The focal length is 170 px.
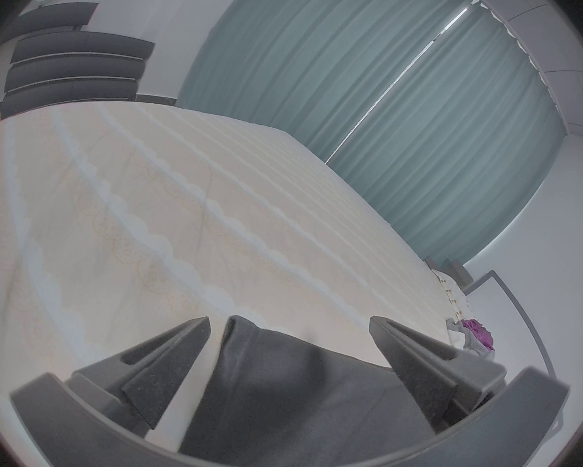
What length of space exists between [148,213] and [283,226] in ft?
0.52

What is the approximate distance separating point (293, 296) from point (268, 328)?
0.142 ft

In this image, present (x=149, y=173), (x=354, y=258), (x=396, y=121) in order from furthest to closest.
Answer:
(x=396, y=121)
(x=354, y=258)
(x=149, y=173)

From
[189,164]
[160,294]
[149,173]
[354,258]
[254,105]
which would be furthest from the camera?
[254,105]

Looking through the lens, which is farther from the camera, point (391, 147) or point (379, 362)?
point (391, 147)

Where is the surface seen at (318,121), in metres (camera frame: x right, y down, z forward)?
(0.203, -0.852, 1.189)

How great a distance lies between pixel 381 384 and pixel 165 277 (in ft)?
0.69

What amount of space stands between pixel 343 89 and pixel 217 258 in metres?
1.48

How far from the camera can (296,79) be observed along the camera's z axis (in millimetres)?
1080

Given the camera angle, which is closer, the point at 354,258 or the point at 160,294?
the point at 160,294

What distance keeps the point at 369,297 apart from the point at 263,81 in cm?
165.1

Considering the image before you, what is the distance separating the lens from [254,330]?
10.4cm

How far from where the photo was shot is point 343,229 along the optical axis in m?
0.38

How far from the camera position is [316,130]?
121.9 centimetres

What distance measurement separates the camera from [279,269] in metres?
0.17

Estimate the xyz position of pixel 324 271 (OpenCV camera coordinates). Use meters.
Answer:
(0.042, 0.049, 0.218)

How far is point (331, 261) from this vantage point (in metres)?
0.25

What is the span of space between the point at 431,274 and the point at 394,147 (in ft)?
3.18

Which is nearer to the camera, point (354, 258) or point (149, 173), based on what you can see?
point (149, 173)

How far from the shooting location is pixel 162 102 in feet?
4.22

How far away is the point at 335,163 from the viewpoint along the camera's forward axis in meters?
1.29

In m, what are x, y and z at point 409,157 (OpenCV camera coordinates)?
(0.905, -0.590, 1.124)

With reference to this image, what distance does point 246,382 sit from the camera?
75 millimetres
